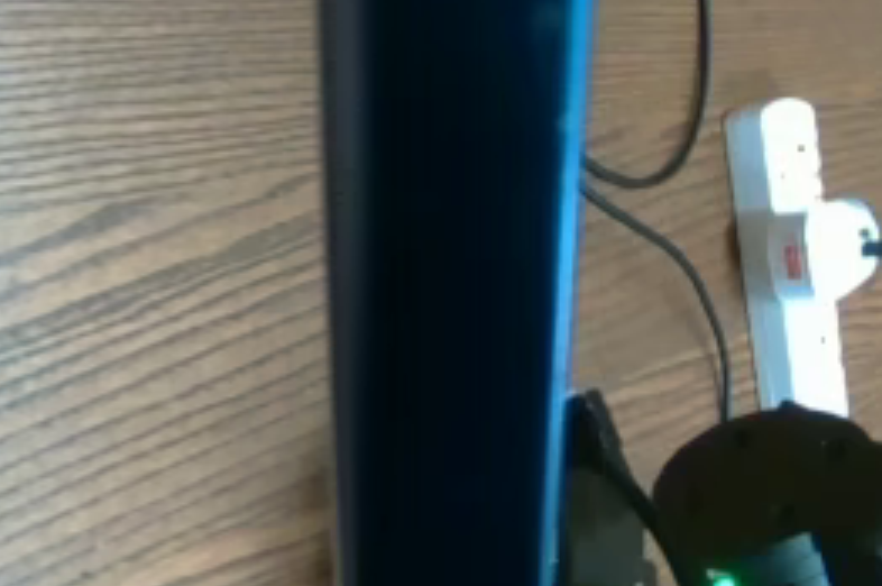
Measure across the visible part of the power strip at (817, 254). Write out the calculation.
Real size ≈ 6.2 cm
Edge pixels: (741, 264), (862, 249)
Size in the image = sqrt((862 - 741)^2 + (264 - 249)^2) = 122 px
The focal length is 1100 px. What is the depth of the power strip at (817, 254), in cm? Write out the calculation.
Distance from the camera = focal length * real size / size in the image = 1100 * 6.2 / 122 = 55.9 cm
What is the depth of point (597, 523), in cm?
36.1
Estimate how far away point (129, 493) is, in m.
0.359
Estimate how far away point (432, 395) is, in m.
0.053
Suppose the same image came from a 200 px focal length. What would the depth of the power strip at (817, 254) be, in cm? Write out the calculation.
Distance from the camera = focal length * real size / size in the image = 200 * 6.2 / 122 = 10.2 cm
